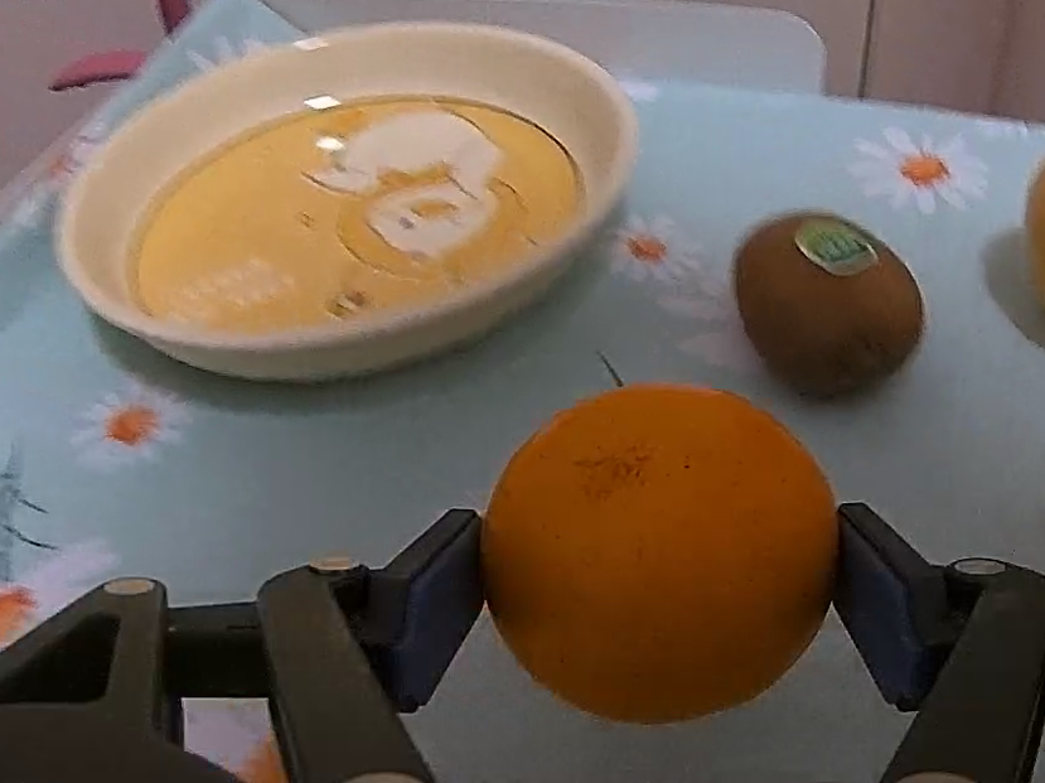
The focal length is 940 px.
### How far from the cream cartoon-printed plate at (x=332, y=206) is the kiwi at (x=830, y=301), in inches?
7.4 in

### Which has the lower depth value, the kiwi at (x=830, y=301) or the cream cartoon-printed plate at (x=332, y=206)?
the kiwi

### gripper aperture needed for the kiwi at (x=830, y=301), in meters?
0.048 m

